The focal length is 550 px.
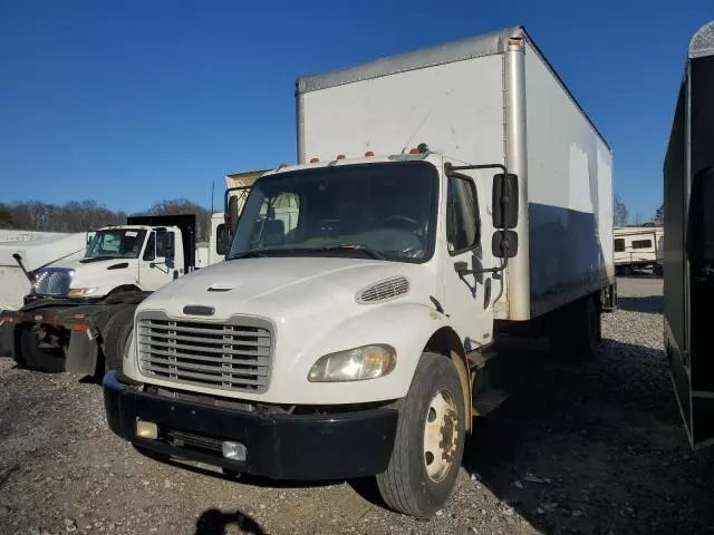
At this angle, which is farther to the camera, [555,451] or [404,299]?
[555,451]

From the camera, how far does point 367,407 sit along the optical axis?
10.9 ft

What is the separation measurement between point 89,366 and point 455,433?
199 inches

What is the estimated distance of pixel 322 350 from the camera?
3219 millimetres

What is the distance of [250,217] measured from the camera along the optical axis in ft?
15.9

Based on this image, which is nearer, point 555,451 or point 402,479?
point 402,479

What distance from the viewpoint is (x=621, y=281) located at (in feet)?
97.4

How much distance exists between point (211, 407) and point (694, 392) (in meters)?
2.72

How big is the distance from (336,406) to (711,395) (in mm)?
2034

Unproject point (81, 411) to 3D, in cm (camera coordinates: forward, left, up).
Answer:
(637, 317, -167)

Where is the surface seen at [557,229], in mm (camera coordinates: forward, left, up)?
(6230, -2258, 434)

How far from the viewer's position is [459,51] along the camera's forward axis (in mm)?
5172

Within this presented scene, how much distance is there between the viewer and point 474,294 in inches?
186

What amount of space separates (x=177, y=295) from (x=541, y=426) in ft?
12.9

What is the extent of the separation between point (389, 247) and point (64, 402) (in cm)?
498

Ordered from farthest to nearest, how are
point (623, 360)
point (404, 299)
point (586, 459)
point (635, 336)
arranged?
point (635, 336) > point (623, 360) > point (586, 459) > point (404, 299)

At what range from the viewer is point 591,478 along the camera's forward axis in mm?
4320

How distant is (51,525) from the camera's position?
12.0ft

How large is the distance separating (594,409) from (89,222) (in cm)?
2944

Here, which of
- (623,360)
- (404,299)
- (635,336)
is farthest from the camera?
(635,336)

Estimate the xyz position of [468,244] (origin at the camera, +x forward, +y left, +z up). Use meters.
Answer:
(4.60, -0.92, 0.19)

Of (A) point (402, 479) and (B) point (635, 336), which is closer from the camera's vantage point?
(A) point (402, 479)

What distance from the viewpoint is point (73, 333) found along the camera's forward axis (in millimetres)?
7016
